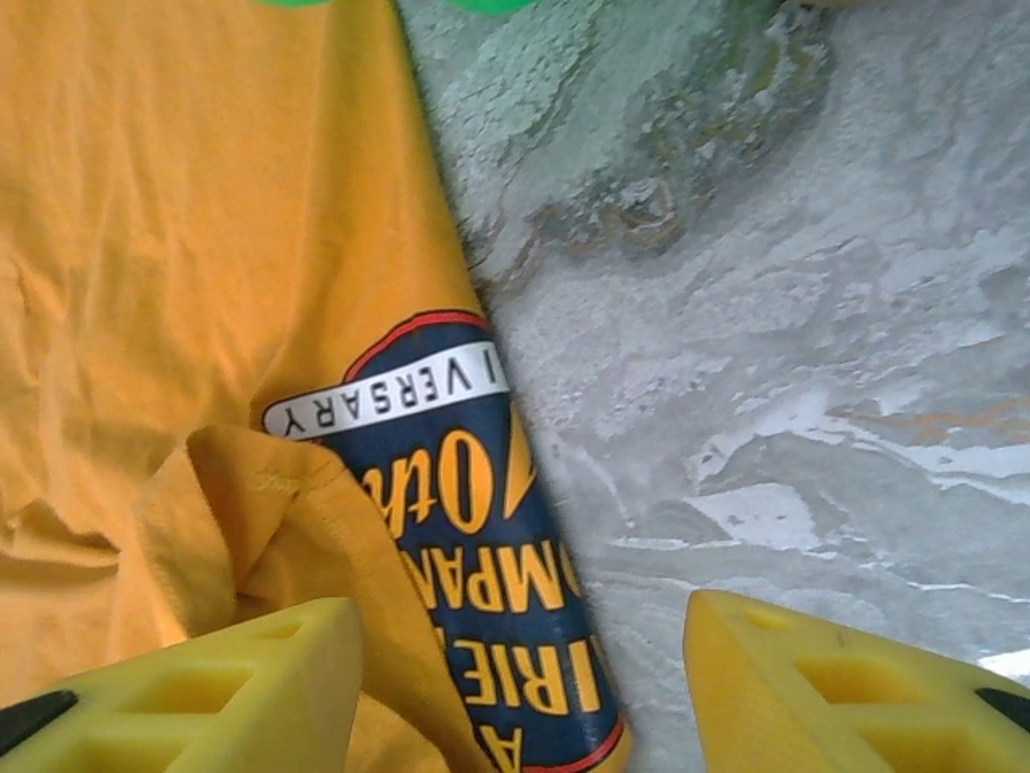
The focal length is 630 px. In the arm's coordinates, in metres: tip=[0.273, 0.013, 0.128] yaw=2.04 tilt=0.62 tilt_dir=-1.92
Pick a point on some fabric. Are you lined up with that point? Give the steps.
Fabric: pixel (227, 221)
Where the gripper would land if lowered straight down: (683, 495)
Offset right in the image ≈ -0.190 m
Offset up in the image ≈ 0.109 m
Image right, in the arm's axes = (cos(yaw), sin(yaw)) = (cos(2.04), sin(2.04)) = (-0.452, 0.892)
Image up, in the arm's axes = (-sin(yaw), cos(yaw)) = (-0.892, -0.452)
Move = offset right * image right + offset up * image up = -0.190 * (-0.452, 0.892) + 0.109 * (-0.892, -0.452) = (-0.011, -0.219) m
New position = tip + move = (0.273, 0.013) + (-0.011, -0.219) = (0.262, -0.206) m
Distance to move = sqrt((-0.011)^2 + (-0.219)^2) = 0.219 m
Lined up (within 0.02 m)? 0.219 >= 0.02, so no
